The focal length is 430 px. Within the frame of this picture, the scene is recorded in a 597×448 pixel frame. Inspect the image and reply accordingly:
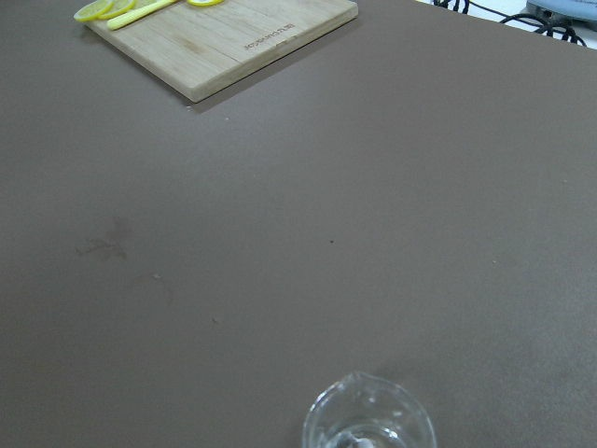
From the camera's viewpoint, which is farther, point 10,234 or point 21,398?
point 10,234

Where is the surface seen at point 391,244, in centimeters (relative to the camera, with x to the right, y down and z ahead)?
(6.3, 1.5, 29.4)

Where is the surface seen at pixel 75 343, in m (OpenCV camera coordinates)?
(-0.143, 0.077, 0.274)

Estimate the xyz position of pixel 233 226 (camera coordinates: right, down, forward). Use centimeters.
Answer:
(-5.0, 0.3, 32.4)

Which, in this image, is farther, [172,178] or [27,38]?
[27,38]

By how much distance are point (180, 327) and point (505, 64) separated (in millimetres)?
383

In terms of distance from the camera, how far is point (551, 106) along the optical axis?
1.213ft

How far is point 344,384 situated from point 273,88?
31.5 centimetres

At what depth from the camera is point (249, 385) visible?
242 millimetres

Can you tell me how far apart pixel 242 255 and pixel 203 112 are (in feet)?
0.634

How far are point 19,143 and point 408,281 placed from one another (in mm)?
409

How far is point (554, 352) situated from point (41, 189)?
1.342 feet

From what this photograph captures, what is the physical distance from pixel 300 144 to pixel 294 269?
134mm

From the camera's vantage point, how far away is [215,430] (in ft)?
0.748

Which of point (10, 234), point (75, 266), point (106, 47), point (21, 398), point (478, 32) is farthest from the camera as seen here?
point (106, 47)

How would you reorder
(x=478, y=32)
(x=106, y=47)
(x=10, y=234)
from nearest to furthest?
1. (x=10, y=234)
2. (x=478, y=32)
3. (x=106, y=47)

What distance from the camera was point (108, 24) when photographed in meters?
0.554

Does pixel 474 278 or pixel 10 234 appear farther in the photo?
pixel 10 234

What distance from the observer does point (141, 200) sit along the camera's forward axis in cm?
35.7

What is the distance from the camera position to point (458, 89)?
404 mm

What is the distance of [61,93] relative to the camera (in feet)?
1.630

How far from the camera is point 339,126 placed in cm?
38.9

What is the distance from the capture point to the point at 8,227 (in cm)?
35.5
